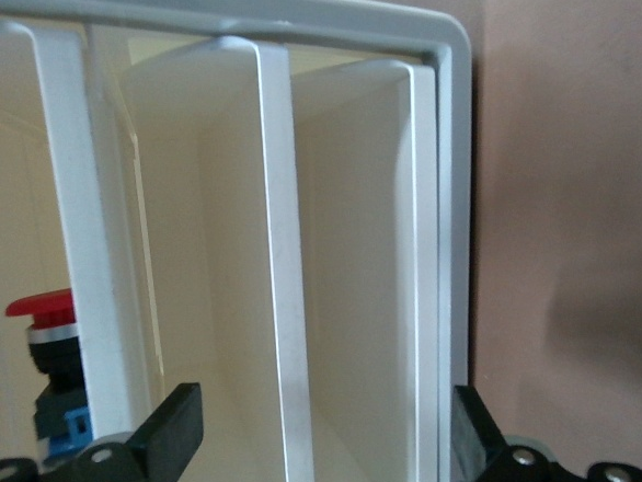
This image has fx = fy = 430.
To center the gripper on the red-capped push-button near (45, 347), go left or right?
left

